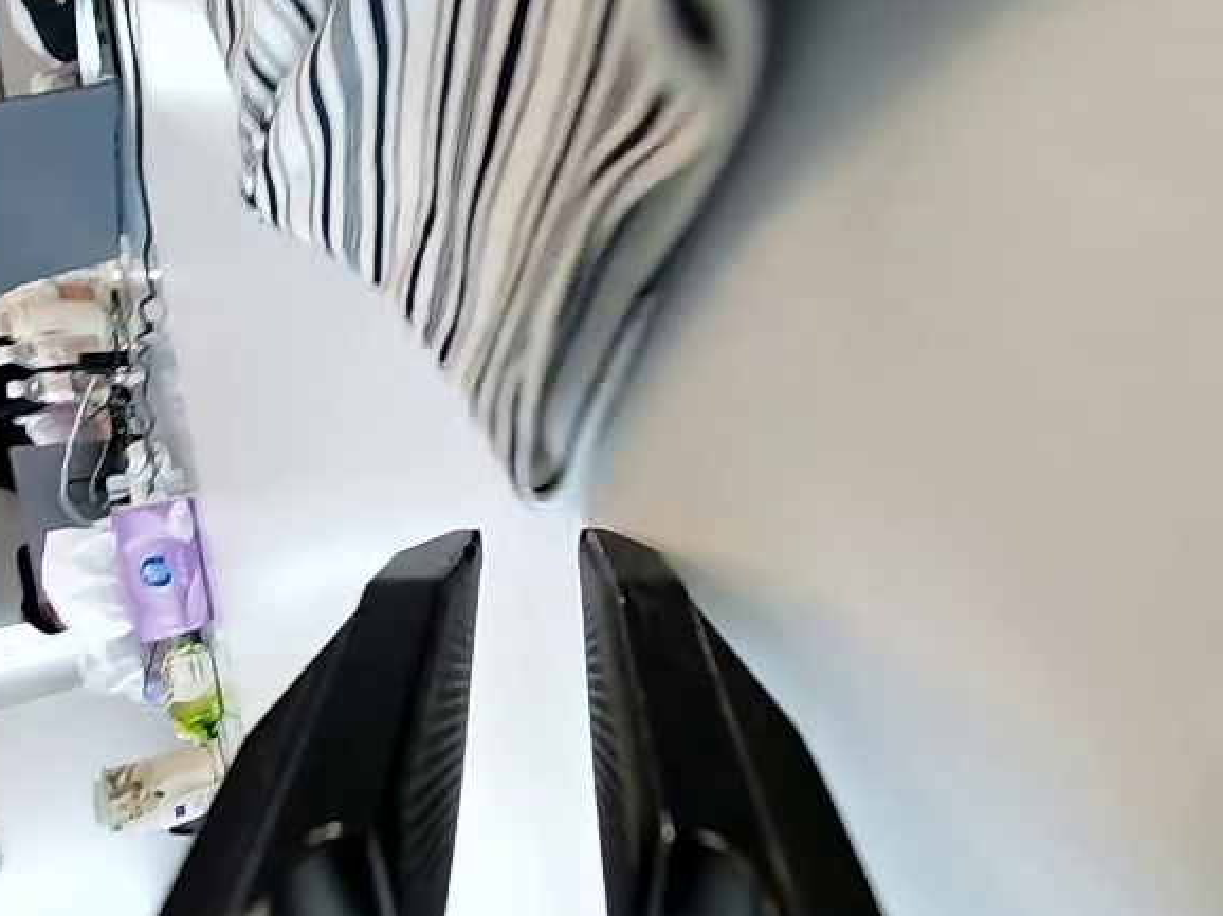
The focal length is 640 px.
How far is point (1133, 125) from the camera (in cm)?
5.0
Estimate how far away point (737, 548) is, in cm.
8.5
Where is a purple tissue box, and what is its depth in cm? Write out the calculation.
Pixel: (157, 532)
Opposite edges: (150, 504), (174, 635)
Span in pixels = √((174 − 150)² + (635 − 504)²) = 133 px
Physical span ≈ 12.4 cm
Depth = focal length × physical span ÷ span in pixels = 640 × 12.4 ÷ 133 = 59.7 cm
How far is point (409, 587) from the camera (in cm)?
7.5
